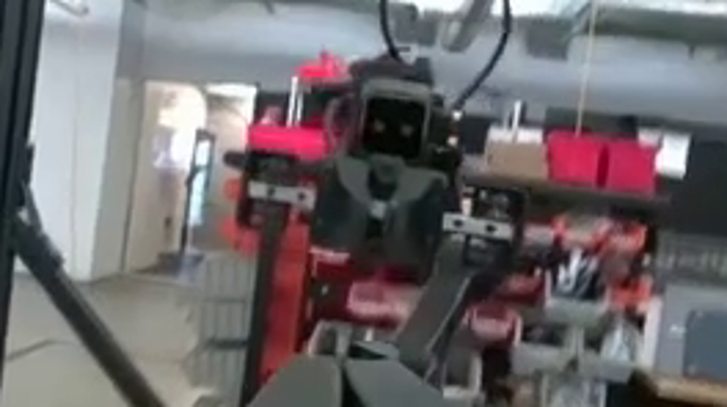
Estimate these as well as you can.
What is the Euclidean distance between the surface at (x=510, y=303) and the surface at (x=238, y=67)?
287.7 centimeters
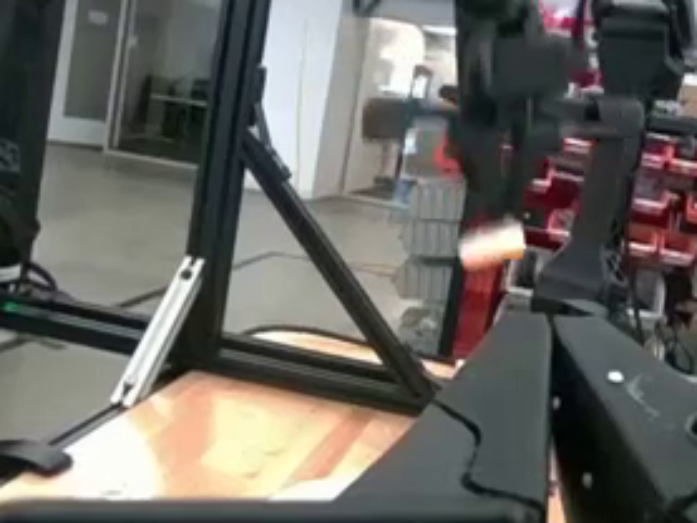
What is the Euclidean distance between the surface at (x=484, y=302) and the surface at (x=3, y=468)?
209.2 centimeters
